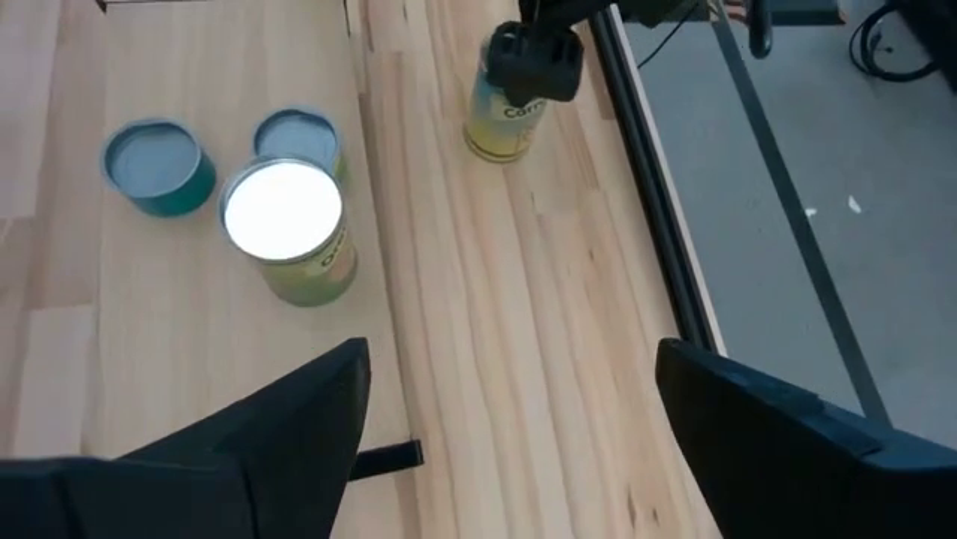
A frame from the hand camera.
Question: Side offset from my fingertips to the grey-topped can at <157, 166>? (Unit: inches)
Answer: Left by 9.3 in

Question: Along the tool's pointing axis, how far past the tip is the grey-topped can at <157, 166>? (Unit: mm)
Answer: 253 mm

